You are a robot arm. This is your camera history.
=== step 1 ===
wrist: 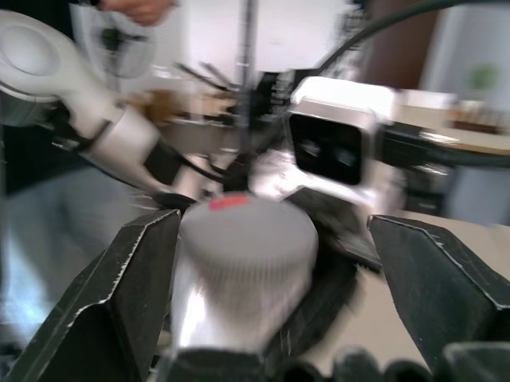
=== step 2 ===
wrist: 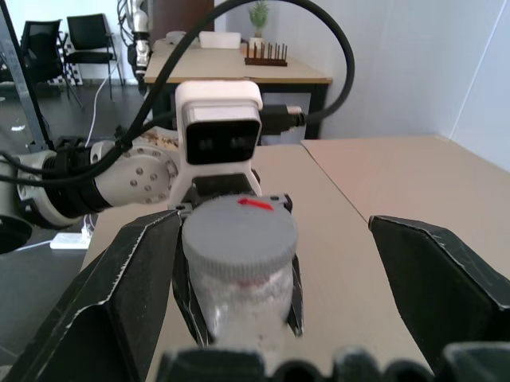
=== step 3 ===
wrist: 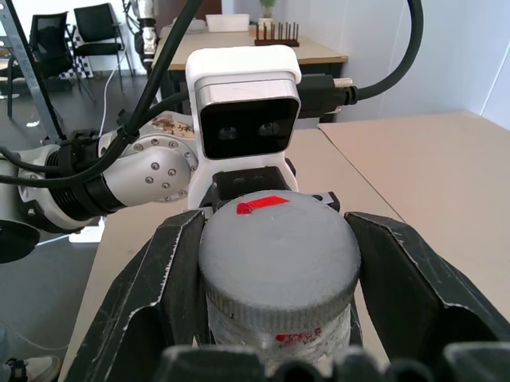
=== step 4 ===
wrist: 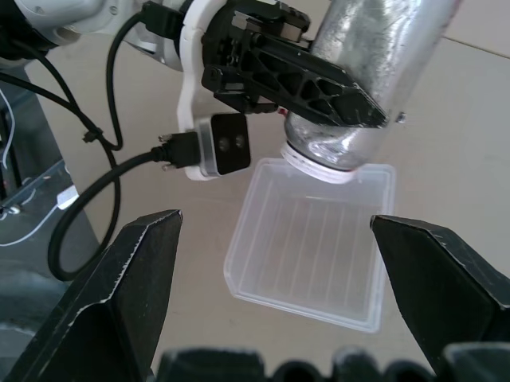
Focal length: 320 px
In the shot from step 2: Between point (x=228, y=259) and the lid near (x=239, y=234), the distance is 14 mm.
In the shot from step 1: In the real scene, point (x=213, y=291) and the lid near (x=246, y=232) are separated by 22 mm, point to point.
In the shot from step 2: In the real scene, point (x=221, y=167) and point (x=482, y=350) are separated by 161 mm, point to point.
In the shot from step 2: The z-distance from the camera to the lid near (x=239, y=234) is 122 mm.
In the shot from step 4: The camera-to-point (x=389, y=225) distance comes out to 92 mm.
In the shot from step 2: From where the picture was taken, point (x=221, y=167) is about 196 mm away.
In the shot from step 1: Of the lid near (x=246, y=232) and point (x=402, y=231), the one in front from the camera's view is point (x=402, y=231).
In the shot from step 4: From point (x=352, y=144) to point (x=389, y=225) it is 68 mm.
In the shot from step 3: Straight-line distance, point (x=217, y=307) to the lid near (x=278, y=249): 22 mm.
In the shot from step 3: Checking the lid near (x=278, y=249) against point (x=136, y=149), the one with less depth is the lid near (x=278, y=249).
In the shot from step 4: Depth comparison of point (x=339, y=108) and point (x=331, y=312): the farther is point (x=331, y=312).
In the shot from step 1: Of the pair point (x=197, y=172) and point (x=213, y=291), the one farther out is point (x=197, y=172).
